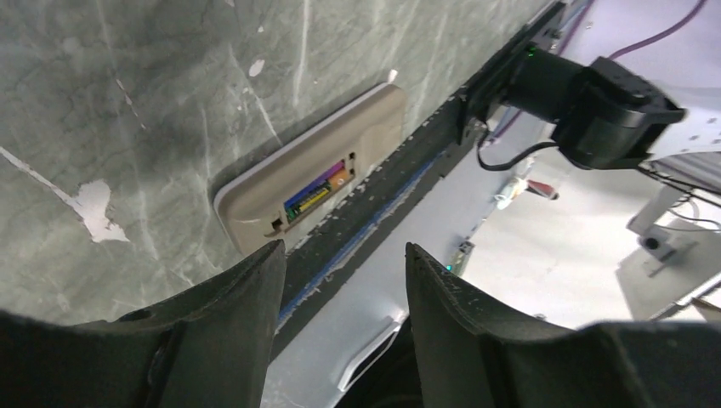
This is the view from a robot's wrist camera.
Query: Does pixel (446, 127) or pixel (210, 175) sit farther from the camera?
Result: Of pixel (446, 127) and pixel (210, 175), the one sitting further away is pixel (446, 127).
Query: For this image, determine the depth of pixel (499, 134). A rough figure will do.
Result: Pixel (499, 134) has a depth from the camera of 49 centimetres.
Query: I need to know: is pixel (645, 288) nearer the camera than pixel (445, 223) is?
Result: no
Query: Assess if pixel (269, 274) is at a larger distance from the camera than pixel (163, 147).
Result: no
